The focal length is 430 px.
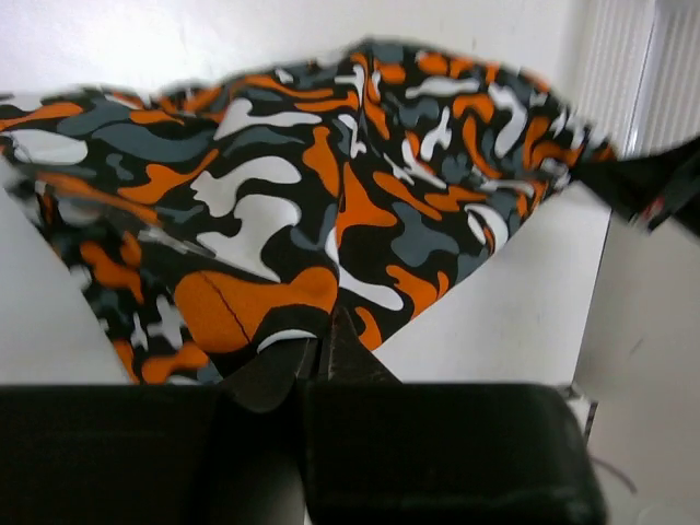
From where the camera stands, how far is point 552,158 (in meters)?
0.435

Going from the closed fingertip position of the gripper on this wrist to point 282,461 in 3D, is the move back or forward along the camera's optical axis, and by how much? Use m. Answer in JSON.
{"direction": "back", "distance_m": 0.093}

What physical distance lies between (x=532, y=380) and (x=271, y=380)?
0.746 m

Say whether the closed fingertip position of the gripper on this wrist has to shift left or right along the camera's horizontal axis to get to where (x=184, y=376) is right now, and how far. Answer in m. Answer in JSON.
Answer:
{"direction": "left", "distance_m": 0.140}

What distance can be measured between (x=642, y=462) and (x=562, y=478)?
3.095 ft

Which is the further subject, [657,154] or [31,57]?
[657,154]

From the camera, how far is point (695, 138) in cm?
38.3

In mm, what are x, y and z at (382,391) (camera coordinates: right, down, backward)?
(3, 10, -35)

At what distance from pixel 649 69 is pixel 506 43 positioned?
0.347 metres

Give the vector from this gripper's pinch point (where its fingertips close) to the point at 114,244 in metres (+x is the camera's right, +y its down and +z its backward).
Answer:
(-0.182, -0.035, -0.203)

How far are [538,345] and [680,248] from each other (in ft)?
0.935

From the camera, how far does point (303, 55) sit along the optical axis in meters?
0.413

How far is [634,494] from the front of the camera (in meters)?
0.757

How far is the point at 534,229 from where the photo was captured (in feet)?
2.109

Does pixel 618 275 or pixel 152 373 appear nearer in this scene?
pixel 152 373

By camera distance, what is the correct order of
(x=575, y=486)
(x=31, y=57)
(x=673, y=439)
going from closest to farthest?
(x=575, y=486)
(x=31, y=57)
(x=673, y=439)

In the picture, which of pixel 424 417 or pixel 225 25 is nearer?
pixel 424 417

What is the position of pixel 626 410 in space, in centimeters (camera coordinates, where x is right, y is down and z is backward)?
(51.8, 26.2, -77.3)

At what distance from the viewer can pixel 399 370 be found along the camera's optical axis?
565 millimetres

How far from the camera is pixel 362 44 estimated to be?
0.438 m

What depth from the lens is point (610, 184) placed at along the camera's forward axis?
41.6 centimetres

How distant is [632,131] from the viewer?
0.721m

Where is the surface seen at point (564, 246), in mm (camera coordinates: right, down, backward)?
(362, -32, -692)

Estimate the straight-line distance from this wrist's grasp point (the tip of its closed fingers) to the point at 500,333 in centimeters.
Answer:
56.9

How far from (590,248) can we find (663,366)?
0.775 feet

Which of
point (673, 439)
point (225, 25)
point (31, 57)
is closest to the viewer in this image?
point (31, 57)

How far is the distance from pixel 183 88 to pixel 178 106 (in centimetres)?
2.3
